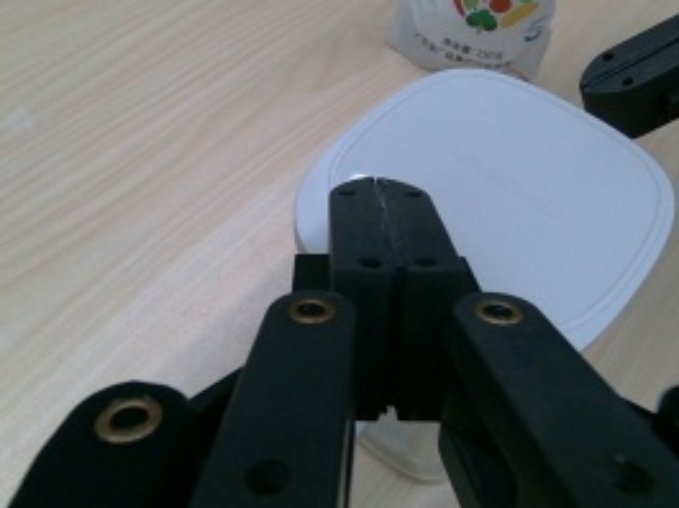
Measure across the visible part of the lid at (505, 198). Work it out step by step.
Physical size ≈ 6.9 cm
Edge pixels: (340, 141), (659, 252)
Size in pixels = √((659 − 340)² + (252 − 141)²) = 338 px
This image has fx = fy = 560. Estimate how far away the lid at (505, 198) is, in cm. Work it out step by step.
Distance = focal length × physical size ÷ size in pixels = 560 × 6.9 ÷ 338 = 11.4 cm
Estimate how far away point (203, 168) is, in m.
0.281
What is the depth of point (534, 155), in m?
0.127
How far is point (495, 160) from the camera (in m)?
0.125
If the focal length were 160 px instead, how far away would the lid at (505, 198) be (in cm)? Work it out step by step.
Distance = focal length × physical size ÷ size in pixels = 160 × 6.9 ÷ 338 = 3.3 cm
